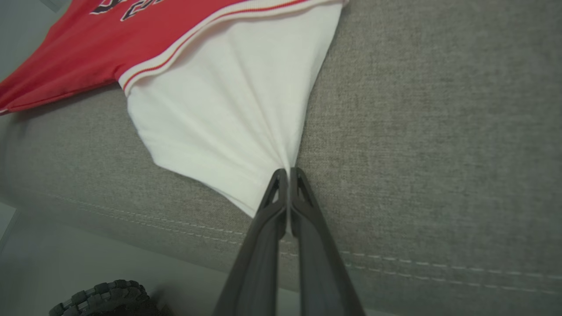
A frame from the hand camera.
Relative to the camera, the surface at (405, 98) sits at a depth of 94 mm.
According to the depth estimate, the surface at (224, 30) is 135 mm from the camera.
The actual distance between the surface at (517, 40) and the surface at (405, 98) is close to 48 mm.
